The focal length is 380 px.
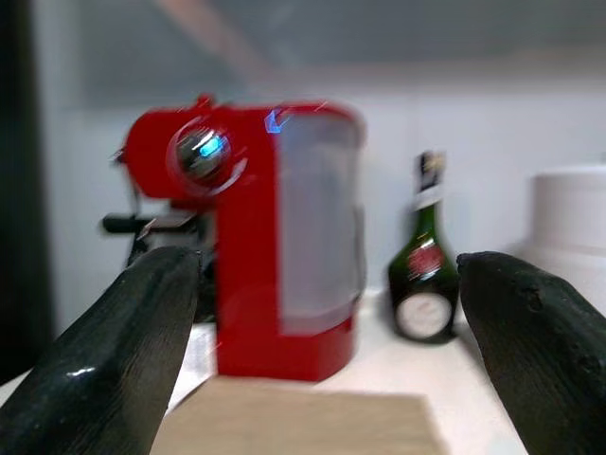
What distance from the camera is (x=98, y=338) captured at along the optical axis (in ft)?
0.198

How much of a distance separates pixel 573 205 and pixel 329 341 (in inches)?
10.32

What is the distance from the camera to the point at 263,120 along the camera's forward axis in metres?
0.360

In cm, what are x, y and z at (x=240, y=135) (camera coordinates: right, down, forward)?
(-5.8, -8.4, 36.6)

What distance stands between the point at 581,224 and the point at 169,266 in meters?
0.379

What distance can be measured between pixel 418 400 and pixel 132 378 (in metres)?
0.344

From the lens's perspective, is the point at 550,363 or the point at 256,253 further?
the point at 256,253

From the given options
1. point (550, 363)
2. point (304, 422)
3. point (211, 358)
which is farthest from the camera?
point (211, 358)

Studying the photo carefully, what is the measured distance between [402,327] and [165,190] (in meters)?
0.321

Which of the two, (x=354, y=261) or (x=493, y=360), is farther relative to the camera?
(x=354, y=261)

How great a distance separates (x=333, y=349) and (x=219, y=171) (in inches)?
8.48

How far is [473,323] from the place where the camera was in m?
0.092

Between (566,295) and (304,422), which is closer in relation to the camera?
(566,295)

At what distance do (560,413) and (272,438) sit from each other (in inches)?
10.69

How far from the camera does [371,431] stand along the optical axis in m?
0.299

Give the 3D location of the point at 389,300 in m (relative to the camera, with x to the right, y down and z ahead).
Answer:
(0.115, 0.101, 0.499)

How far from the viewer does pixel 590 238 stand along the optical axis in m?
0.332

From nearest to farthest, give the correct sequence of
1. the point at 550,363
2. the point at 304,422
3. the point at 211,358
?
the point at 550,363 → the point at 304,422 → the point at 211,358

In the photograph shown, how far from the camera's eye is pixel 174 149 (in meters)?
0.378

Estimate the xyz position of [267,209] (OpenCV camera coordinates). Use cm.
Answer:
(-3.3, -1.3, 37.2)

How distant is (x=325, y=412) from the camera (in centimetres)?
32.8

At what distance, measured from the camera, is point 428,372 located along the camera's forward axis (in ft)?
1.334

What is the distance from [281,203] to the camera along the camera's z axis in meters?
0.371
